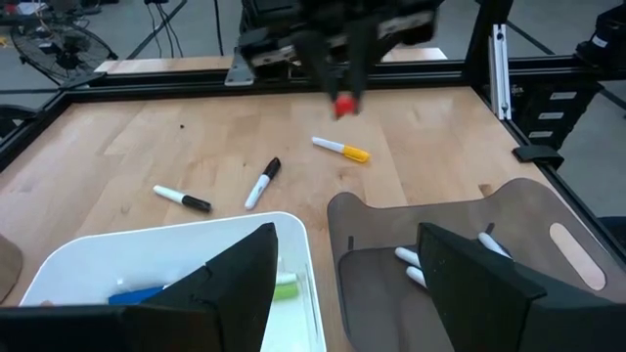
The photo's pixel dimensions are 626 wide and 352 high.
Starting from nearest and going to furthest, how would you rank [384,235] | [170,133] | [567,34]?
[384,235] → [170,133] → [567,34]

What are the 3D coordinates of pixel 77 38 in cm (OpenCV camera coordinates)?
(-155.0, -91.6, 204.0)

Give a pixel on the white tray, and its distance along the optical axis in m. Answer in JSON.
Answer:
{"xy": [89, 258], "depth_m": 0.251}

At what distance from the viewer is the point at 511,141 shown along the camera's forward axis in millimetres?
451

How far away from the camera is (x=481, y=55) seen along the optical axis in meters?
0.53

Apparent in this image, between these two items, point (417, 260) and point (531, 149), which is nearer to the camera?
point (417, 260)

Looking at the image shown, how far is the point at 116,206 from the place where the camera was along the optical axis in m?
0.38

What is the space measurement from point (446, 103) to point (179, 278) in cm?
47.4

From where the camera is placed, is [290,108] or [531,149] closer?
[531,149]

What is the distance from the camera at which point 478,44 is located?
520mm

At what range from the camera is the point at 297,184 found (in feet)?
1.31

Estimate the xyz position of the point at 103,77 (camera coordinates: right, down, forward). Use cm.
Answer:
(-39.9, -19.0, 58.8)

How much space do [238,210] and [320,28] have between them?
214 mm

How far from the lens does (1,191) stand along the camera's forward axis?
402 mm

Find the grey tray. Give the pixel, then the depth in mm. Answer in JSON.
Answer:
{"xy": [509, 209], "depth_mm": 293}

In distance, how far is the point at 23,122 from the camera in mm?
489

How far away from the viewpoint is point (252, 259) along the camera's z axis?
7.8 centimetres

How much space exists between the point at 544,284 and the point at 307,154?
38.5cm

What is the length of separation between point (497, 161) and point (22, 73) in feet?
12.03
